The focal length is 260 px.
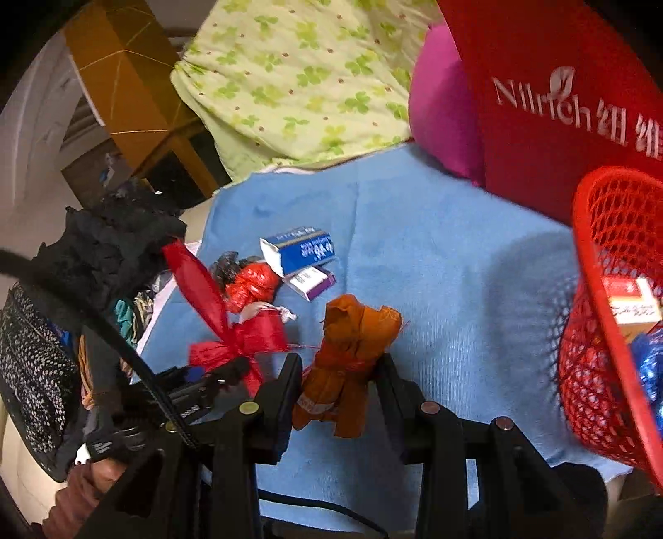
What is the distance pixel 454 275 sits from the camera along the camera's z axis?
26.3 centimetres

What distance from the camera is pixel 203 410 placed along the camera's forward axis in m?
0.15

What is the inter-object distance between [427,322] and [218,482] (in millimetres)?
230

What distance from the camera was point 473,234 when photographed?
29.0 centimetres

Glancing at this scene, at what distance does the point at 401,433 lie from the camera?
0.07 metres

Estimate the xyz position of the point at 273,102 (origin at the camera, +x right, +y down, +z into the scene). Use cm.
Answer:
(-24.7, -75.0, 77.9)

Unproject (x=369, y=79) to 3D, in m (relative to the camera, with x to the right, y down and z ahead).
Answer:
(0.121, -0.773, 0.681)

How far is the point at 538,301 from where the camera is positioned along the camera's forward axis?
194 mm

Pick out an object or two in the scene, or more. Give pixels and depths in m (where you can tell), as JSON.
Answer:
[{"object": "red mesh basket", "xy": [597, 265]}, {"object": "orange wrapper", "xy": [352, 357], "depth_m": 0.103}]

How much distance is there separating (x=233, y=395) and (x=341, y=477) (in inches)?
6.43

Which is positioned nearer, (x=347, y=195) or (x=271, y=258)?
(x=271, y=258)

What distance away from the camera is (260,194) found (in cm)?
68.8

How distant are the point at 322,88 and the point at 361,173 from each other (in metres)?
0.52

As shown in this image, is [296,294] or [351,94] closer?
[296,294]

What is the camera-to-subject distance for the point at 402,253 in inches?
12.53

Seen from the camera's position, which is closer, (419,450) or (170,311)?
(419,450)

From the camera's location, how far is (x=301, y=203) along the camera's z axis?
22.71 inches

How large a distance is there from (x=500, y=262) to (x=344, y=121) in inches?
30.61
